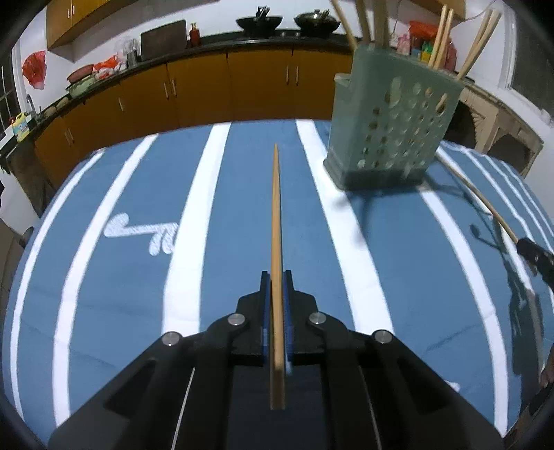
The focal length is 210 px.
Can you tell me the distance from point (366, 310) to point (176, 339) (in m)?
0.119

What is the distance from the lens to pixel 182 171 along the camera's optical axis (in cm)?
22.9

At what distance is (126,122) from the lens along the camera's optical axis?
3.585 feet

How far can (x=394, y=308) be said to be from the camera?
128 mm

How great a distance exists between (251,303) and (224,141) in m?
0.242

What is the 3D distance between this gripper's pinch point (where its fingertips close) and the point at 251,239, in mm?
49

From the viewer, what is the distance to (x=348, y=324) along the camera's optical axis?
0.405 feet

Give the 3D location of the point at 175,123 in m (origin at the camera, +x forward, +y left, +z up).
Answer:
(1.197, 0.679, 0.689)

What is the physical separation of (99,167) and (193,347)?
0.355 m

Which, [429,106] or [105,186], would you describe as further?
[105,186]

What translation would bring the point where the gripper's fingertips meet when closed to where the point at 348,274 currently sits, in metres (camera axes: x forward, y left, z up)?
(0.017, -0.053, -0.001)

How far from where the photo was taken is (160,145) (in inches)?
10.88

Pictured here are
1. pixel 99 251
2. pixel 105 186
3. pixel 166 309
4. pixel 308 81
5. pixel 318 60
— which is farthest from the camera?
pixel 308 81

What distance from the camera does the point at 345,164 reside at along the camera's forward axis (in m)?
0.188

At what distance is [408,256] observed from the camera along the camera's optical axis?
0.156 metres

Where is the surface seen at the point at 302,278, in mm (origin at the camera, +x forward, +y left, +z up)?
(146, -18, -37)

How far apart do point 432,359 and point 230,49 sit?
4.558 ft

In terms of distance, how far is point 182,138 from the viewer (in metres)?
0.284

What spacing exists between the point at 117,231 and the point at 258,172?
0.540 ft

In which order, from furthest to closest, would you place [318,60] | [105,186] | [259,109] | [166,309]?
1. [259,109]
2. [318,60]
3. [105,186]
4. [166,309]

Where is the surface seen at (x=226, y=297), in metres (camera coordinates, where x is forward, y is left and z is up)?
(0.136, 0.034, -0.049)

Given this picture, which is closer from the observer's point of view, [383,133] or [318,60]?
[383,133]

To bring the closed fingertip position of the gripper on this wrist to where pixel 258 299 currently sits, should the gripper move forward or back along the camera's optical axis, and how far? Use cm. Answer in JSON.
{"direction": "back", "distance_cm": 3.6}

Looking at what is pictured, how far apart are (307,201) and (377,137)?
8.9cm

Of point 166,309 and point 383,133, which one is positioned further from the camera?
point 383,133

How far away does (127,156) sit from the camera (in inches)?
10.41

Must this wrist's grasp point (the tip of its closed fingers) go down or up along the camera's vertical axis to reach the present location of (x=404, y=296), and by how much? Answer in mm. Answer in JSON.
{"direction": "down", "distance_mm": 19}
